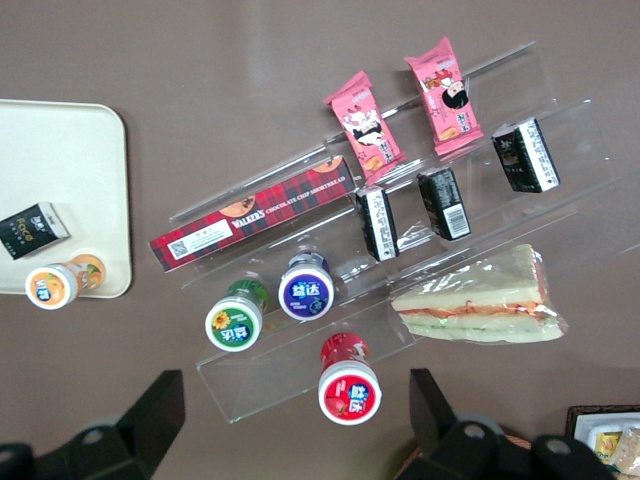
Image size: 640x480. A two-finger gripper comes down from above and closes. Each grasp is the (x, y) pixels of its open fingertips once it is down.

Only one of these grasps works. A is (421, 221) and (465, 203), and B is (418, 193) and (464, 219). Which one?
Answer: A

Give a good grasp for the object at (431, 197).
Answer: [[418, 210], [462, 194]]

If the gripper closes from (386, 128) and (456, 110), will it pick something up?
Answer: No

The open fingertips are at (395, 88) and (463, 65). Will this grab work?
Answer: Yes

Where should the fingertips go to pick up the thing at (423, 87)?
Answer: [[409, 116], [469, 89]]

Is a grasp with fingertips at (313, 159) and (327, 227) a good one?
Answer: No

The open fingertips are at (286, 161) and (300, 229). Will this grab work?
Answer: Yes

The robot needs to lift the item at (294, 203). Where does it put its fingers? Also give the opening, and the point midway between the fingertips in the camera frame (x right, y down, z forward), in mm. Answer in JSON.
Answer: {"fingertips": [[267, 176], [274, 234]], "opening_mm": 69, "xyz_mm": [-63, -41, 455]}

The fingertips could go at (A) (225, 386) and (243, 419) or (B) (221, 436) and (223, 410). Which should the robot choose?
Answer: A

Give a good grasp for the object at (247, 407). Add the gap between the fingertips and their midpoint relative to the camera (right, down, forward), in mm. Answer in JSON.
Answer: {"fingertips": [[242, 421], [243, 390]], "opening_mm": 51, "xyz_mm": [-122, 247, 573]}

